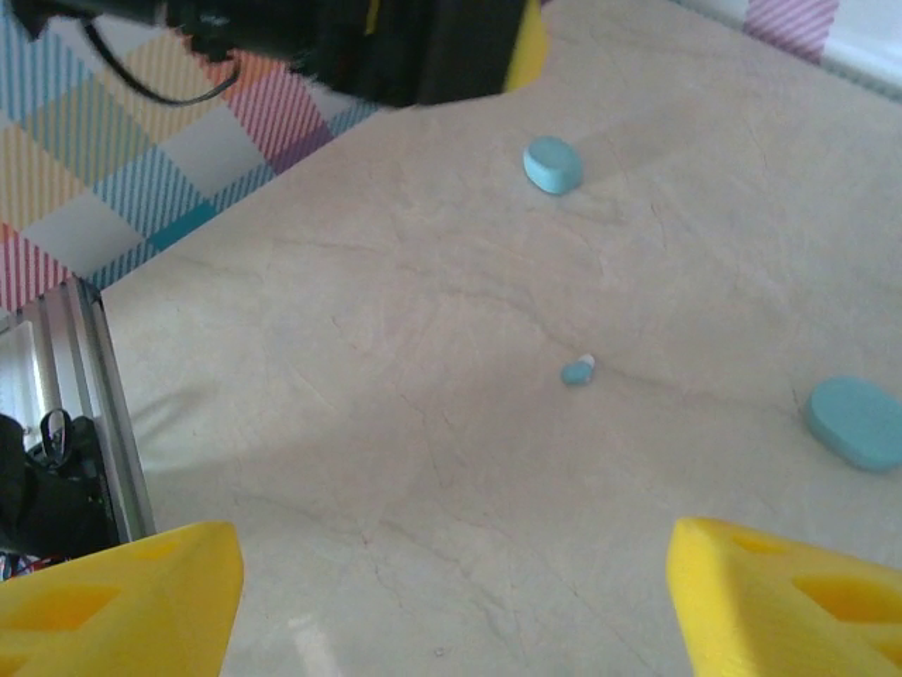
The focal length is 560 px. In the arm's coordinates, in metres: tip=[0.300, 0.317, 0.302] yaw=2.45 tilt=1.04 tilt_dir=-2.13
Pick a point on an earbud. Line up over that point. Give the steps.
Earbud: pixel (577, 370)
Spot straight below the gripper: (562, 649)
Offset right in the image ~ 0.034 m
Offset up in the image ~ 0.177 m
Image right, in the arm's axes = (cos(yaw), sin(yaw)) = (cos(2.45), sin(2.45)) = (-0.770, 0.638)
Image up, in the arm's axes = (-sin(yaw), cos(yaw)) = (-0.638, -0.770)
Move = offset right * image right + offset up * image up = 0.034 * (-0.770, 0.638) + 0.177 * (-0.638, -0.770) = (-0.139, -0.115) m
New position = tip + move = (0.300, 0.317) + (-0.139, -0.115) = (0.161, 0.202) m
Length of the move = sqrt((-0.139)**2 + (-0.115)**2) = 0.180 m
Lined up to begin with (within 0.02 m)? 0.180 >= 0.02, so no
